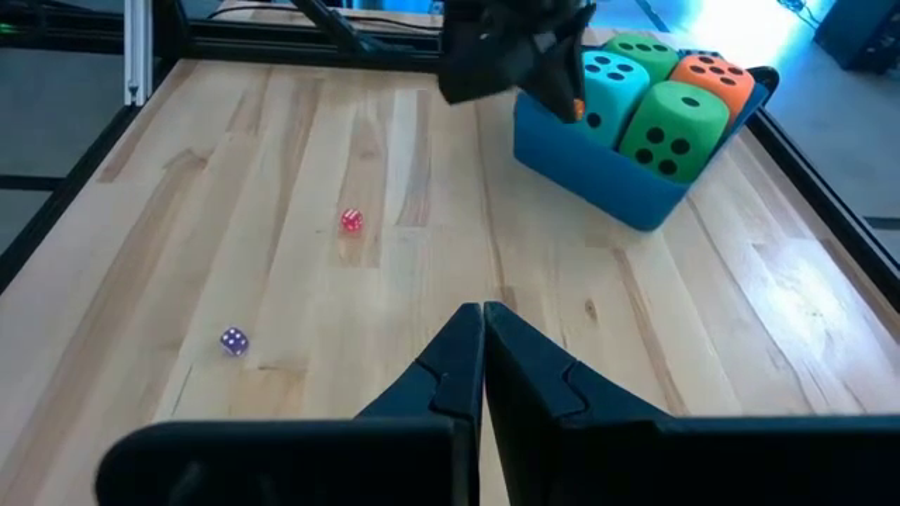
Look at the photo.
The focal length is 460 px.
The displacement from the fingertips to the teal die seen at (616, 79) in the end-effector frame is 16 centimeters to the right, 6 centimeters up and 40 centimeters forward.
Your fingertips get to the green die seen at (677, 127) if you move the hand 20 centimeters to the right, 1 centimeter up and 34 centimeters forward.
